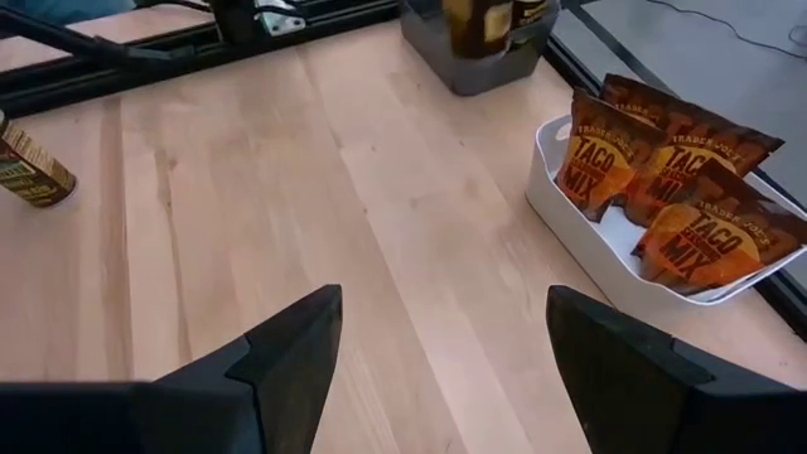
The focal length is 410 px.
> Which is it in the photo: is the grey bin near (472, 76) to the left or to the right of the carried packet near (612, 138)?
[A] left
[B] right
[A]
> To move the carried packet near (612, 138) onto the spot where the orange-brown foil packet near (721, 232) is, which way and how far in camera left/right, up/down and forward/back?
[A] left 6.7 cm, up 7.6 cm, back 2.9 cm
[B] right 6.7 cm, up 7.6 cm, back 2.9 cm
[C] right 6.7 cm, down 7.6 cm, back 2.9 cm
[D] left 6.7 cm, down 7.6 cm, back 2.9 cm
[C]
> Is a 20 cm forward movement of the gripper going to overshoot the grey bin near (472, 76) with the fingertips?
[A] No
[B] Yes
[A]
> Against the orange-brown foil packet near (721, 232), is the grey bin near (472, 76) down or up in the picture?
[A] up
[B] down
[A]
